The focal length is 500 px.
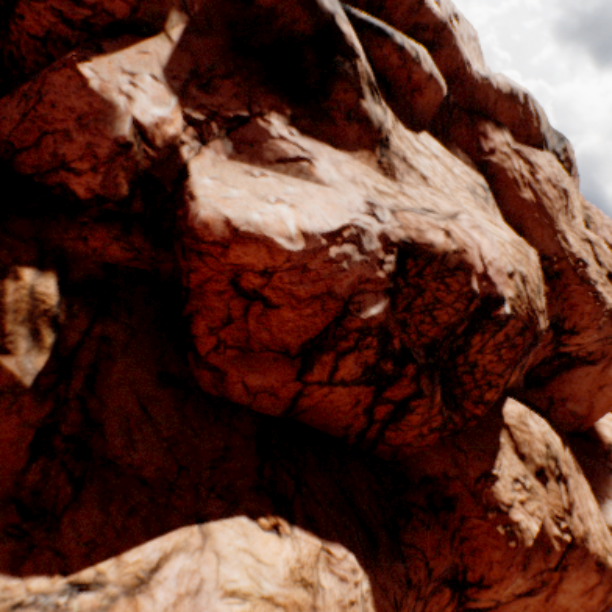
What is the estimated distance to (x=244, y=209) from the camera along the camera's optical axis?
14.9m

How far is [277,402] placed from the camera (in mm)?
16977

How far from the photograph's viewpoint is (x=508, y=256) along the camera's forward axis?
19.9 metres

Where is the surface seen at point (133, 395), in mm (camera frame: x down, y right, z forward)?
(2474, -4789, 14909)

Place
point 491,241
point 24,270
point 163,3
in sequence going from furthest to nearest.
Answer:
point 491,241
point 163,3
point 24,270

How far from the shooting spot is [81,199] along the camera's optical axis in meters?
15.0

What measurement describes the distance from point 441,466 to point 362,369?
23.0 ft

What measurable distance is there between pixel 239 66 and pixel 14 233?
34.0ft

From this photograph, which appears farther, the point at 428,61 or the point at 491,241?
the point at 428,61

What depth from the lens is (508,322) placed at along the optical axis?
61.1 ft

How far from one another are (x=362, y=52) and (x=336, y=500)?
60.4 ft

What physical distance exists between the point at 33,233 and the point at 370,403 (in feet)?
38.8

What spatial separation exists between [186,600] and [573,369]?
30.5 metres

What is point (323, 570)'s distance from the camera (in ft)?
44.8

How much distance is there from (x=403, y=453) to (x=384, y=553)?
4328 millimetres

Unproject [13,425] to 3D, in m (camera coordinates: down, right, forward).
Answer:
(2.83, -7.01, 13.12)

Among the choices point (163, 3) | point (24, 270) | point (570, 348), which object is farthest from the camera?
point (570, 348)

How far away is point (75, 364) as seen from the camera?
14196 millimetres

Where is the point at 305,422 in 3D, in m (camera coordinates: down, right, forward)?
(4.05, 0.07, 18.09)

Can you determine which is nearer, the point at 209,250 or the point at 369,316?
the point at 209,250

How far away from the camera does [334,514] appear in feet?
51.3

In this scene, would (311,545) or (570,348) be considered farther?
(570,348)

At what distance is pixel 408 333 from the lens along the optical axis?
17.1m
